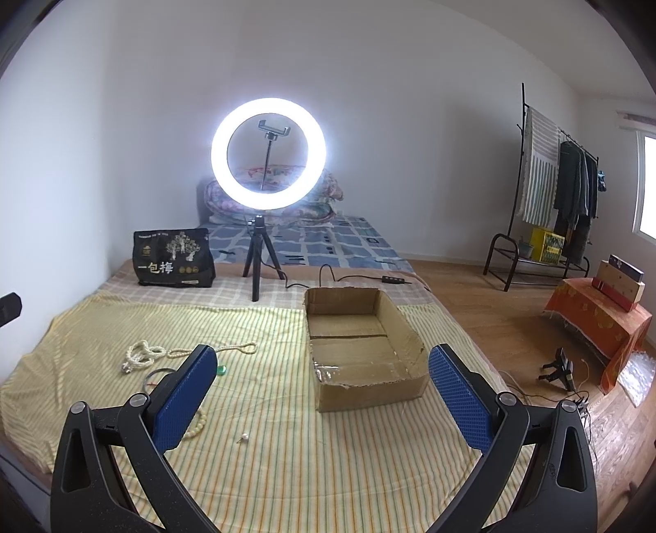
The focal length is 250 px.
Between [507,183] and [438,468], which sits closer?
[438,468]

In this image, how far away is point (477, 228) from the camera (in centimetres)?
186.9

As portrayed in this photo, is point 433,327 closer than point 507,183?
Yes

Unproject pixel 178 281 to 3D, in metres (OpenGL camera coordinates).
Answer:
(-0.378, -0.022, -0.582)

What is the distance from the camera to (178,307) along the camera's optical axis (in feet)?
1.634

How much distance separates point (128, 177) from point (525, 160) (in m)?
2.336

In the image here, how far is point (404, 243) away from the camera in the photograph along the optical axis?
1913 millimetres

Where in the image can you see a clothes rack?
[554,185]

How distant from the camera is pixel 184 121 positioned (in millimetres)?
891

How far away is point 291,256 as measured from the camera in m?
0.916

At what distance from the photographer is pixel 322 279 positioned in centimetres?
71.4

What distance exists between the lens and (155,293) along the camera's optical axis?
537mm

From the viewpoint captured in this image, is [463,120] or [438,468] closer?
[438,468]

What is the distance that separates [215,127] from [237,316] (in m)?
1.327

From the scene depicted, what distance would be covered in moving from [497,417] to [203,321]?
1.689 ft

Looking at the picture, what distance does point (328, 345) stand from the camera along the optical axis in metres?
0.439

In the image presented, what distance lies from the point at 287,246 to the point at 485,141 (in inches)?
73.34

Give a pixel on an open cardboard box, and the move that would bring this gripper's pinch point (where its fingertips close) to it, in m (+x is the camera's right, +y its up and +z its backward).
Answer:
(361, 349), offset (0.068, -0.100, -0.305)

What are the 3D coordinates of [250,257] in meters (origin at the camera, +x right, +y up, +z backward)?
(-0.195, 0.040, -0.659)
